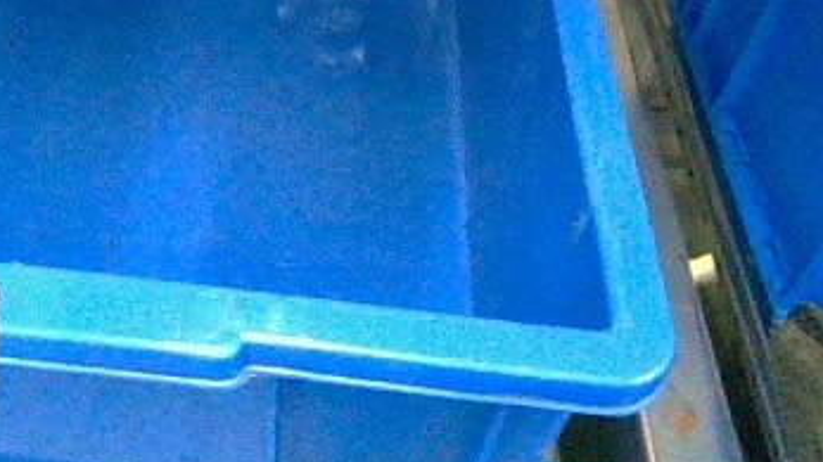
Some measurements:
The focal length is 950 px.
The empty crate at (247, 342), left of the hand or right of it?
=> Easy: left.
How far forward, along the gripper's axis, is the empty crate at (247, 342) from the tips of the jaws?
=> Still 0.10 m.
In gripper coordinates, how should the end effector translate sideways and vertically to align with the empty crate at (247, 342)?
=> Move 0.02 m to the left and 0.10 m down.
